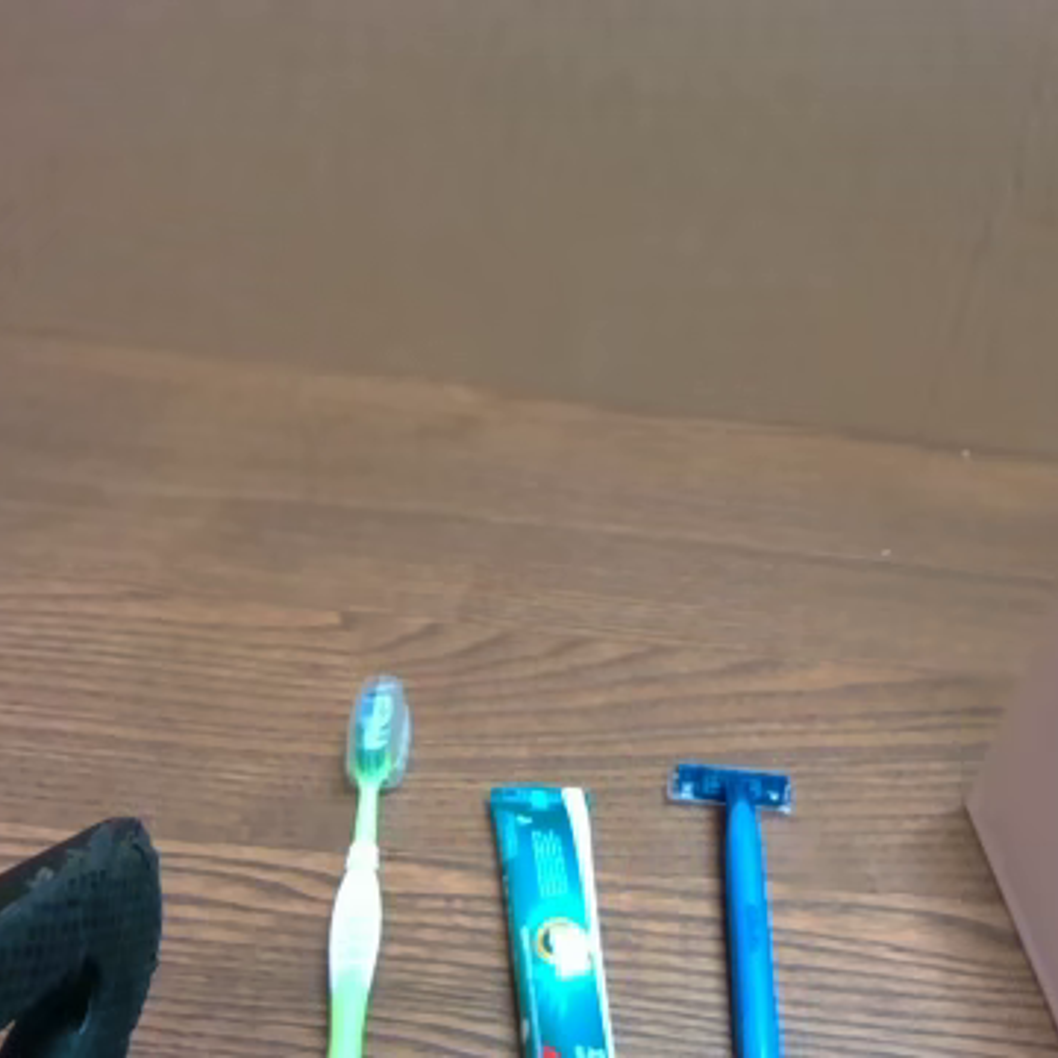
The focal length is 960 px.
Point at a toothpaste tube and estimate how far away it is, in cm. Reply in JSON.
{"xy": [545, 824], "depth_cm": 30.1}
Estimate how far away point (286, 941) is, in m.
0.26
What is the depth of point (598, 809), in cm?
32.2
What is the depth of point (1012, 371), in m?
0.61
